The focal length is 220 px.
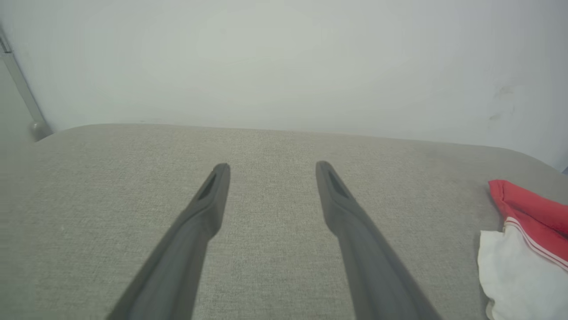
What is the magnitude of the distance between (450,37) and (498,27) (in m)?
0.14

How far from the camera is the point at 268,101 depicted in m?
0.61

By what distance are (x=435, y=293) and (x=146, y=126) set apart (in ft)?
1.67

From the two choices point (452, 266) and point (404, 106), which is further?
point (404, 106)

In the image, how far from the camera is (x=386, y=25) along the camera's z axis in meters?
0.52

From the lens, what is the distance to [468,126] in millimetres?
681

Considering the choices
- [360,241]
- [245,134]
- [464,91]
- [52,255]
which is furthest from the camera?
[464,91]

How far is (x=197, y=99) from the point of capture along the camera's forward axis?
603 millimetres

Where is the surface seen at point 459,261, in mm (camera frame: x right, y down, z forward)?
(189, 115, 221)

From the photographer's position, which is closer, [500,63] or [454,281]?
[454,281]

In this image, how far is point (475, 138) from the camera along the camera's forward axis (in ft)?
2.32

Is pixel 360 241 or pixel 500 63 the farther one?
pixel 500 63

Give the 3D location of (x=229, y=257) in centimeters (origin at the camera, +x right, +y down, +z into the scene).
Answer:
(-5.0, 9.9, 20.4)

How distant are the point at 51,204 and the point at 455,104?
91.1 cm

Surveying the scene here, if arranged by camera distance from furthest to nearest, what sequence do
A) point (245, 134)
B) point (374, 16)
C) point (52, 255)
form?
point (374, 16), point (245, 134), point (52, 255)

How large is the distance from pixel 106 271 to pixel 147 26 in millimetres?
541

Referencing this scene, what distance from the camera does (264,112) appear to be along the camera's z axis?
2.067 ft

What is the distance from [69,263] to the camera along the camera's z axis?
183 mm

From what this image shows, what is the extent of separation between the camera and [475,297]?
0.19m

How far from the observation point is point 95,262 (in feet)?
0.61

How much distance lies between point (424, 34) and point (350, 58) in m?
0.20

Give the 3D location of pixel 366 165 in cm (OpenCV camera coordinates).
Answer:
(13.9, 2.1, 35.5)

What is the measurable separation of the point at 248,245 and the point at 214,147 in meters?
0.19
